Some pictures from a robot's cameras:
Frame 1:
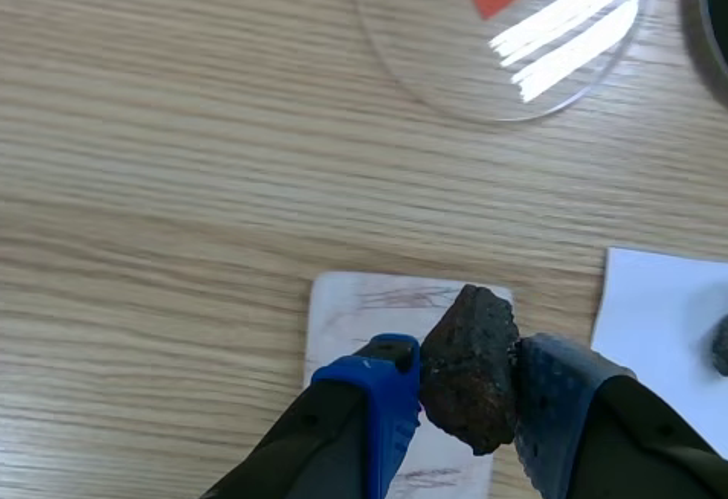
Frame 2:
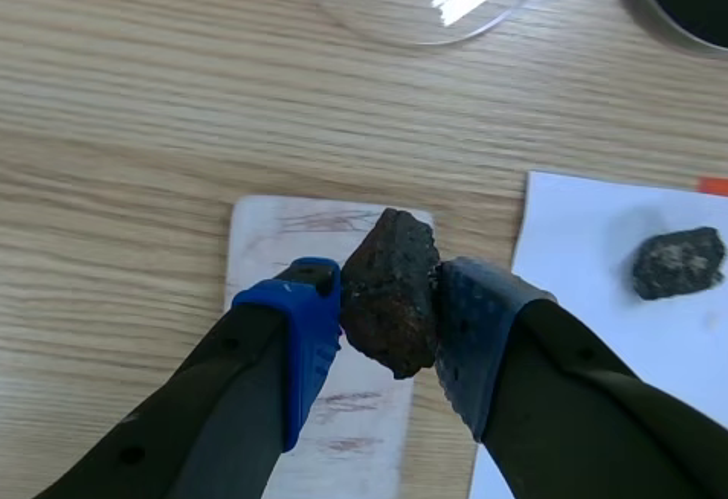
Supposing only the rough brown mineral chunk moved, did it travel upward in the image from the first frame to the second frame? yes
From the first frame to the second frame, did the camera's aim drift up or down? down
